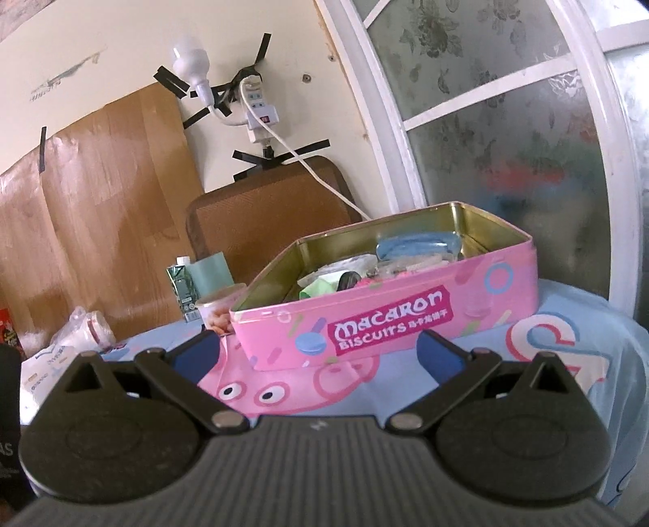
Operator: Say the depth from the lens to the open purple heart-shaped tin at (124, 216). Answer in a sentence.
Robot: No open purple heart-shaped tin in view, so I can't say.
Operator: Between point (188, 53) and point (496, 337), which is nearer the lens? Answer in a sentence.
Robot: Point (496, 337) is the nearer one.
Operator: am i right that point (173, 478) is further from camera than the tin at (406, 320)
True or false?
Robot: False.
